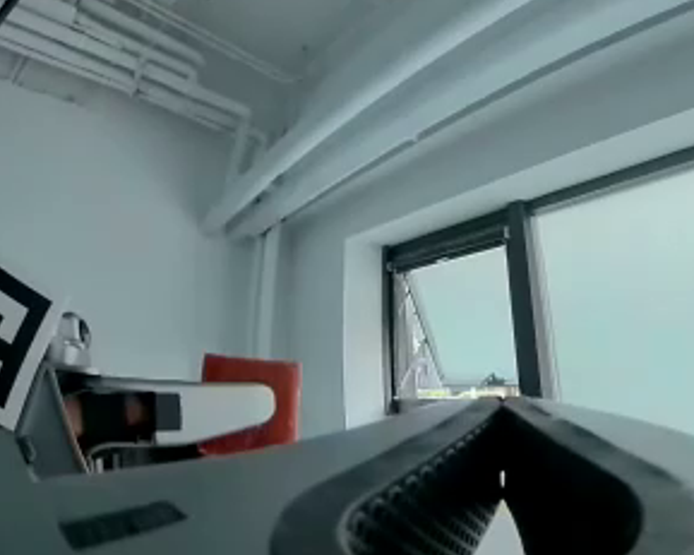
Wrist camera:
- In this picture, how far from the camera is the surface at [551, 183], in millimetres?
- around 1146 mm
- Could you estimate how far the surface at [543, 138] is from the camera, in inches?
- around 39.3 in
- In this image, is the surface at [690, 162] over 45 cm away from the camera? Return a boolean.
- true
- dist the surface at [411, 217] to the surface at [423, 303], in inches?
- around 26.1 in
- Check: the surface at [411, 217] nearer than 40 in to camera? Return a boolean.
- false
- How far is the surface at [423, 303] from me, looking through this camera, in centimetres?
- around 208.1 cm
